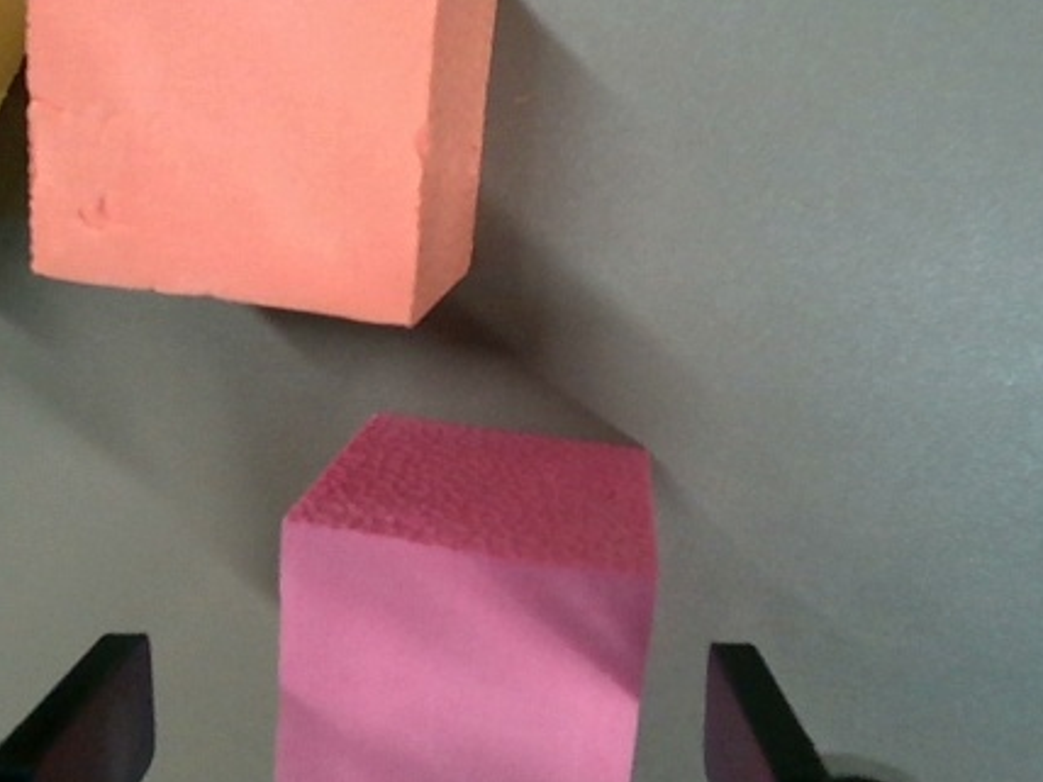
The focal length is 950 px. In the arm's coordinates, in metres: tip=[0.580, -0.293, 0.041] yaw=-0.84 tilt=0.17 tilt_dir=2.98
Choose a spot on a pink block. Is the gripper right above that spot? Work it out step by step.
Pink block: pixel (464, 680)
Where the gripper would land: (430, 691)
Gap right in the picture ≈ 0.009 m
Gap up in the picture ≈ 0.010 m
Picture right, in the arm's axes = (cos(yaw), sin(yaw)) = (cos(-0.84), sin(-0.84)) = (0.667, -0.745)
Picture up, in the arm's axes = (-sin(yaw), cos(yaw)) = (0.745, 0.667)
Move = gap right × picture right + gap up × picture up = 0.009 × (0.667, -0.745) + 0.010 × (0.745, 0.667) = (0.013, 0.000) m
Goal = tip + move = (0.580, -0.293) + (0.013, 0.000) = (0.593, -0.293) m
Length of the move = √(0.013² + 0.000²) = 0.013 m
Lined up (within 0.02 m)? 0.013 < 0.02, so yes
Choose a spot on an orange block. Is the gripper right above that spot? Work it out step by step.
Orange block: pixel (252, 105)
Where the gripper would land: (430, 691)
Gap right in the picture ≈ -0.020 m
Gap up in the picture ≈ 0.099 m
Picture right, in the arm's axes = (cos(yaw), sin(yaw)) = (cos(-0.84), sin(-0.84)) = (0.667, -0.745)
Picture up, in the arm's axes = (-sin(yaw), cos(yaw)) = (0.745, 0.667)
Move = gap right × picture right + gap up × picture up = -0.020 × (0.667, -0.745) + 0.099 × (0.745, 0.667) = (0.060, 0.081) m
Goal = tip + move = (0.580, -0.293) + (0.060, 0.081) = (0.640, -0.212) m
Length of the move = √(0.060² + 0.081²) = 0.101 m
Lined up (within 0.02 m)? 0.101 ≥ 0.02, so no
